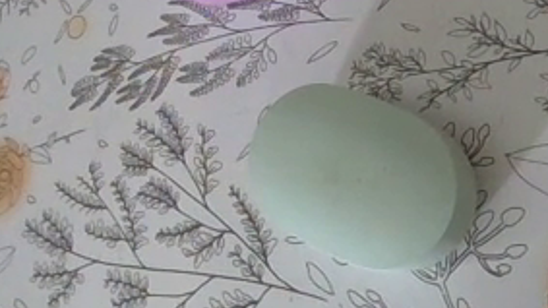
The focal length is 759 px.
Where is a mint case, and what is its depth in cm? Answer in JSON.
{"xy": [360, 177], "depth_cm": 18.3}
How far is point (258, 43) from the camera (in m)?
0.24
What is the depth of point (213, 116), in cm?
24.3
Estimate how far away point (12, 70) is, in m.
0.30
